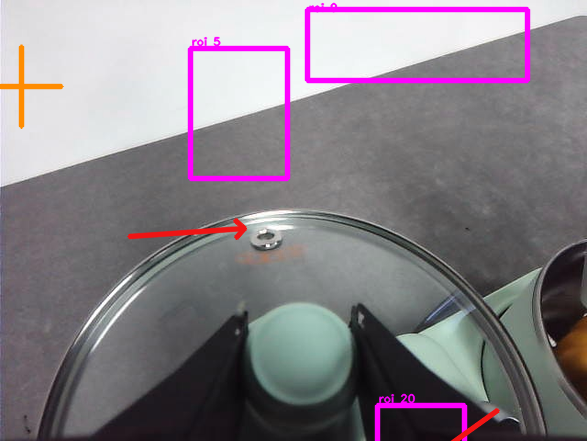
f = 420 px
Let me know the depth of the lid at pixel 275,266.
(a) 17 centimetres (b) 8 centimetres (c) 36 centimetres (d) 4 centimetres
a

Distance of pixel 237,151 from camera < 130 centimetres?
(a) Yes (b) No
a

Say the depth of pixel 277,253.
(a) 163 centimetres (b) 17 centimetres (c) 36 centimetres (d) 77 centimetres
b

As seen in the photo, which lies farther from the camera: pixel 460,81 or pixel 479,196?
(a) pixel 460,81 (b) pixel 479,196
a

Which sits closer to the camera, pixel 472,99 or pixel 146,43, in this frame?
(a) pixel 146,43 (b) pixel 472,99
a

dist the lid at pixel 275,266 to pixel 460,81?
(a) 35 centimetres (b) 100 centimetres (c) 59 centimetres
c

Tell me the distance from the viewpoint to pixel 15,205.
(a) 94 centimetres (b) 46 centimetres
b

